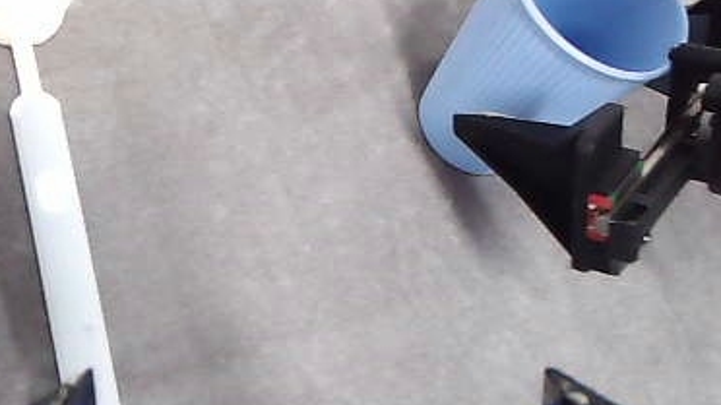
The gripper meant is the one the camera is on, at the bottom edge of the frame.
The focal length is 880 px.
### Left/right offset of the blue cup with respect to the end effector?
right by 8.6 cm

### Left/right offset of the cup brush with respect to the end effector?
left by 9.4 cm

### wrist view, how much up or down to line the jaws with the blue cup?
up by 1.3 cm

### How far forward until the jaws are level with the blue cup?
23.8 cm

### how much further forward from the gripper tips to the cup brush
18.8 cm

